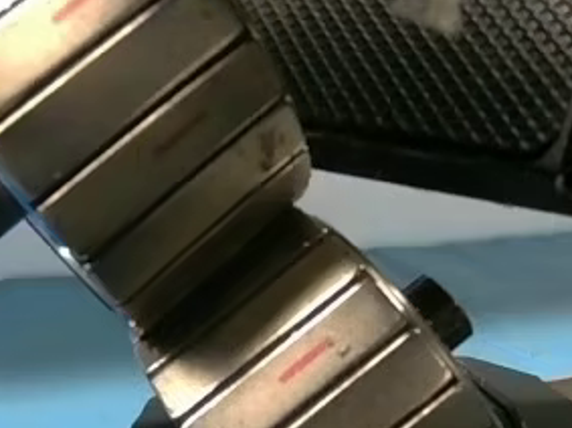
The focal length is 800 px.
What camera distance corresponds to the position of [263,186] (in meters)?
0.07

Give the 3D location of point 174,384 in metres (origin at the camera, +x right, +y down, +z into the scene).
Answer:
(-0.010, 0.016, 0.071)

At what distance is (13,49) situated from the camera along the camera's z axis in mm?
67

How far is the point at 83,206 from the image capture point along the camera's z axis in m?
0.07

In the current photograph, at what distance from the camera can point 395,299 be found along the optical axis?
0.237ft

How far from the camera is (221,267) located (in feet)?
0.24

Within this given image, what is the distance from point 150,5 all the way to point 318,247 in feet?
0.09

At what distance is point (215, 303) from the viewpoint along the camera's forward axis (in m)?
0.07

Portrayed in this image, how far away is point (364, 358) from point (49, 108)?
0.04m

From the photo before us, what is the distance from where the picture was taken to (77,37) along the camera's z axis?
0.07 metres

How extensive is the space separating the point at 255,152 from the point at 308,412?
24 millimetres

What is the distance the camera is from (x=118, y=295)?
7.0 cm

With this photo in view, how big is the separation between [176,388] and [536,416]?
3.8 cm

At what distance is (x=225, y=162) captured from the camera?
7.0 centimetres

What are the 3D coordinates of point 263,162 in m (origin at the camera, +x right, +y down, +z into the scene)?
(-0.002, -0.004, 0.072)

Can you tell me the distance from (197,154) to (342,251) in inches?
0.63

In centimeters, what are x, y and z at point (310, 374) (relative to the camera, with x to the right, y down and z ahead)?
(0.2, 1.5, 7.0)
